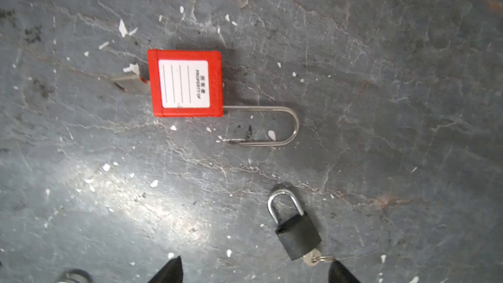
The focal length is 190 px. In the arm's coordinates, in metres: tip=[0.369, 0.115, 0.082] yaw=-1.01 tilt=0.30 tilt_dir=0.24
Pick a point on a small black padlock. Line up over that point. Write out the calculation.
Small black padlock: at (298, 235)
Spot straight below the gripper: (245, 205)
Offset right in the image ≈ 0.044 m
Offset up in the image ≈ -0.023 m
Image right, in the arm's axes = (cos(yaw), sin(yaw)) = (cos(-1.01), sin(-1.01)) = (0.532, -0.847)
Image up, in the arm's axes = (-sin(yaw), cos(yaw)) = (0.847, 0.532)
Move = offset right × image right + offset up × image up = 0.044 × (0.532, -0.847) + (-0.023) × (0.847, 0.532) = (0.004, -0.050) m
Target = tip + move = (0.369, 0.115) + (0.004, -0.050) = (0.373, 0.065) m
Length of the move = √(0.004² + (-0.050)²) = 0.050 m
Lined up already (within 0.02 m)? 0.050 ≥ 0.02, so no
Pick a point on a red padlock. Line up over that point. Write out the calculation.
Red padlock: at (185, 83)
Spot straight below the gripper: (245, 205)
Offset right in the image ≈ -0.039 m
Offset up in the image ≈ 0.090 m
Image right, in the arm's axes = (cos(yaw), sin(yaw)) = (cos(-1.01), sin(-1.01)) = (0.532, -0.847)
Image up, in the arm's axes = (-sin(yaw), cos(yaw)) = (0.847, 0.532)
Move = offset right × image right + offset up × image up = -0.039 × (0.532, -0.847) + 0.090 × (0.847, 0.532) = (0.055, 0.081) m
Target = tip + move = (0.369, 0.115) + (0.055, 0.081) = (0.424, 0.196) m
Length of the move = √(0.055² + 0.081²) = 0.098 m
Lined up already (within 0.02 m)? 0.098 ≥ 0.02, so no
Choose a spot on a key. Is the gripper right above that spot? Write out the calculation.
Key: at (130, 83)
Spot straight below the gripper: (245, 205)
Offset right in the image ≈ -0.077 m
Offset up in the image ≈ 0.091 m
Image right, in the arm's axes = (cos(yaw), sin(yaw)) = (cos(-1.01), sin(-1.01)) = (0.532, -0.847)
Image up, in the arm's axes = (-sin(yaw), cos(yaw)) = (0.847, 0.532)
Move = offset right × image right + offset up × image up = -0.077 × (0.532, -0.847) + 0.091 × (0.847, 0.532) = (0.036, 0.114) m
Target = tip + move = (0.369, 0.115) + (0.036, 0.114) = (0.405, 0.229) m
Length of the move = √(0.036² + 0.114²) = 0.120 m
Lined up (within 0.02 m)? 0.120 ≥ 0.02, so no
